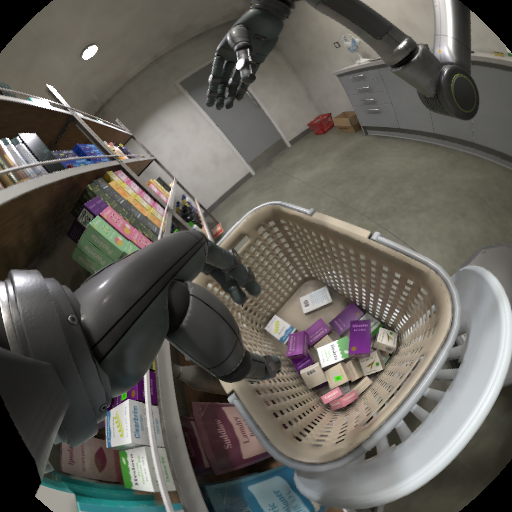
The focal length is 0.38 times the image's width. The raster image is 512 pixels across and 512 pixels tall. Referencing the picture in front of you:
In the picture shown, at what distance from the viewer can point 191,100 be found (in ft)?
7.092

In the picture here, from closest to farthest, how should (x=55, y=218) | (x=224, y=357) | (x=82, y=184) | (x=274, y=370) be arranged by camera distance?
1. (x=224, y=357)
2. (x=274, y=370)
3. (x=55, y=218)
4. (x=82, y=184)

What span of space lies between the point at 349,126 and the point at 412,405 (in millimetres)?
2980

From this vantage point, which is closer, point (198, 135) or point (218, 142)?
point (198, 135)

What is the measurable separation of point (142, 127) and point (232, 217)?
6.480 ft

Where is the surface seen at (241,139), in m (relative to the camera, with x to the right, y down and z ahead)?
(-0.231, -1.856, 2.756)

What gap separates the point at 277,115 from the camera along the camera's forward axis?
271.5 cm

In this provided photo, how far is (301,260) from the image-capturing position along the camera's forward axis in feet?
2.064

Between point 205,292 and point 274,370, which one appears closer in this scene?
point 205,292

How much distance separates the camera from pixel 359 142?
1900mm

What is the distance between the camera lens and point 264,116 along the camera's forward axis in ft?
8.745

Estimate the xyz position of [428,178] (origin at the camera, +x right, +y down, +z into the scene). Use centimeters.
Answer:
(136.0, -61.1, 104.3)

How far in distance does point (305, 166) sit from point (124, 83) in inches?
116.80

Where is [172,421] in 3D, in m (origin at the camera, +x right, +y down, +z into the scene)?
(-0.116, 0.230, 0.188)

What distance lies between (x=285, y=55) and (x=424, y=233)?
3.530 m

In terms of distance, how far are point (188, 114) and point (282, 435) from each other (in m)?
3.311

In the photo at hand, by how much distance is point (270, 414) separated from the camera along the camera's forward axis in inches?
9.67

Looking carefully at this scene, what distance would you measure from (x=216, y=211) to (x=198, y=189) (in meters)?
0.467

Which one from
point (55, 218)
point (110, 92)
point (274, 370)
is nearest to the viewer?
point (274, 370)

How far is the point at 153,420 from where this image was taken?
16.9 centimetres

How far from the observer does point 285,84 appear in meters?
2.442

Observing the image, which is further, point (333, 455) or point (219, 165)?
point (219, 165)

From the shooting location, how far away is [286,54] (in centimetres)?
204.4
